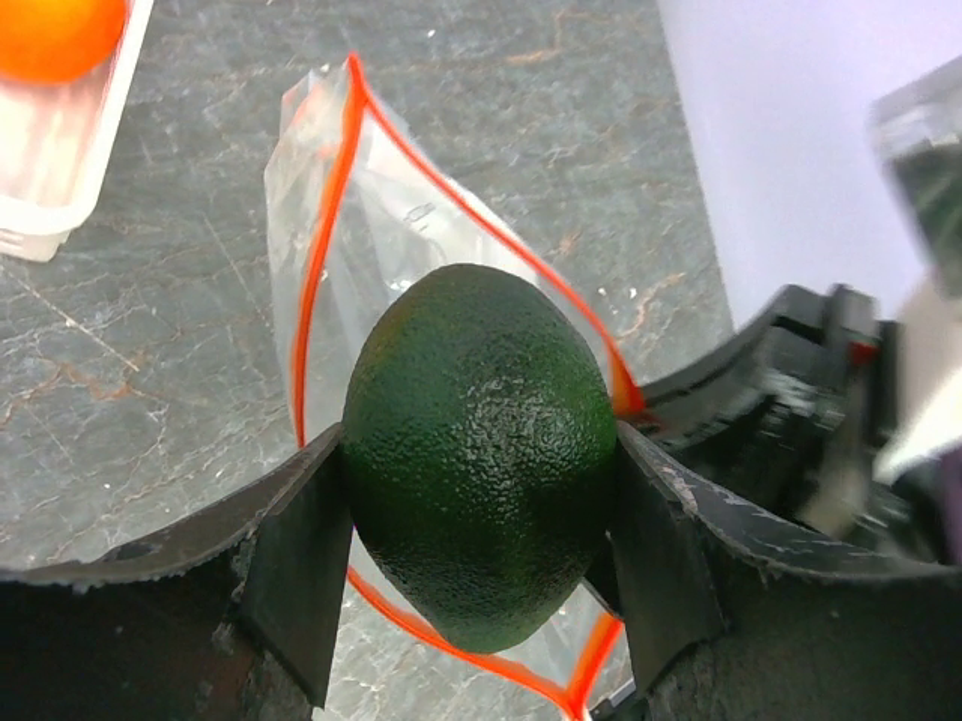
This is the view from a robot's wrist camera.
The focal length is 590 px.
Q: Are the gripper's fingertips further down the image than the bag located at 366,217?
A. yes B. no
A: A
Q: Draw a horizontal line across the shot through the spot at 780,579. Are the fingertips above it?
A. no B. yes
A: B
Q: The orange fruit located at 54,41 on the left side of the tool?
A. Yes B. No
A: A
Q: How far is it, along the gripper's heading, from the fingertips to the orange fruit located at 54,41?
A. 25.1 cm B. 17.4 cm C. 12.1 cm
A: B
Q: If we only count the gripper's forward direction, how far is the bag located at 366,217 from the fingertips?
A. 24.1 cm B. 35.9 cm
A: A
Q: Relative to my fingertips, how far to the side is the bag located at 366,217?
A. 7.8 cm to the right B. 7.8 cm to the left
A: B
